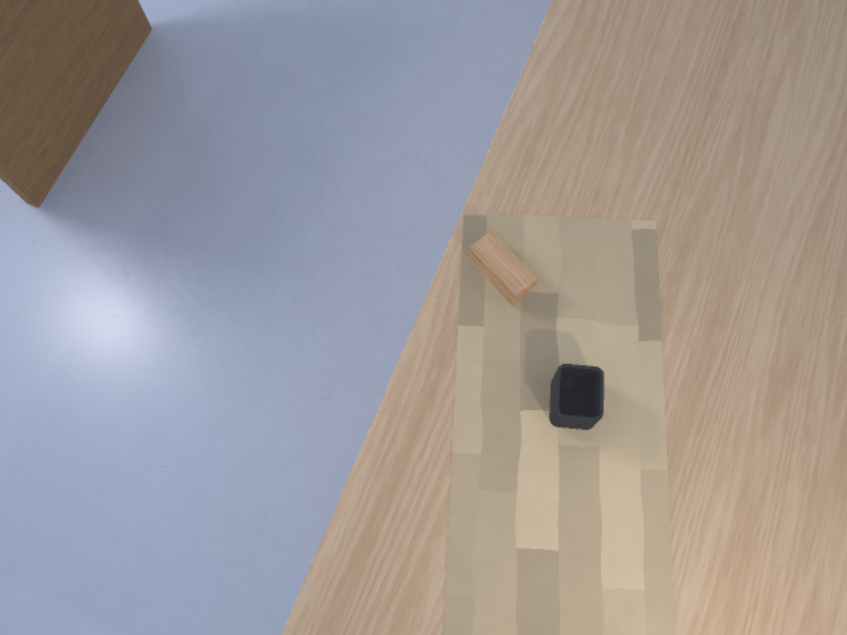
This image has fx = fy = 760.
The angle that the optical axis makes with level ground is 70°.
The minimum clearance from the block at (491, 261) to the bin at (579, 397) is 114 millimetres.
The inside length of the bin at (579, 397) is 62 millimetres.
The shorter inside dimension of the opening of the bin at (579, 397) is 51 millimetres.
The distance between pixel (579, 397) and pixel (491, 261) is 218 millimetres.
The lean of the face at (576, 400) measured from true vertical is 90°.
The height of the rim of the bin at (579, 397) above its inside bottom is 51 millimetres.
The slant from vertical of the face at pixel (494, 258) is 90°.
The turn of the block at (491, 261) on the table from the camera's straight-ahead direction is 36°.
